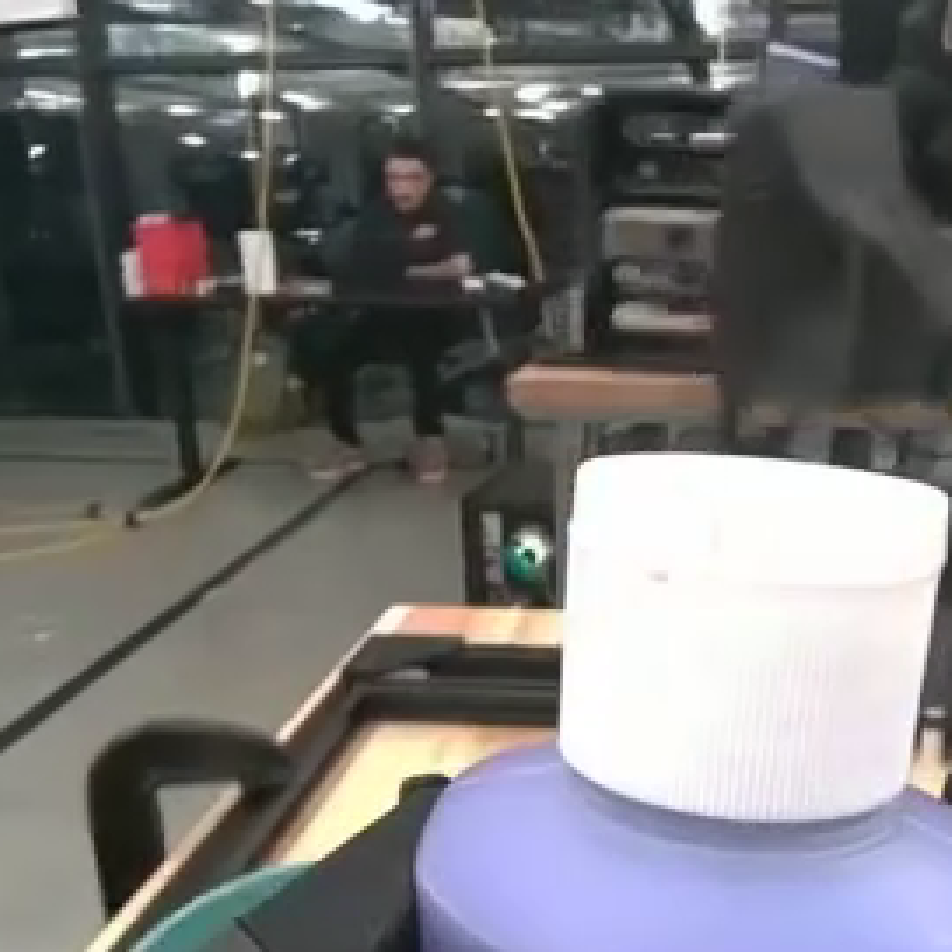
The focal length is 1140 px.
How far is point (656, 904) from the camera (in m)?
0.074
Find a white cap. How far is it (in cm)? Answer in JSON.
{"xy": [757, 565], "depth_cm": 7.3}
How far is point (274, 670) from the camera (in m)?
2.857
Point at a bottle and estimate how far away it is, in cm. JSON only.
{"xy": [733, 925], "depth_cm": 7.3}
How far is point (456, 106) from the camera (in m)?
3.853
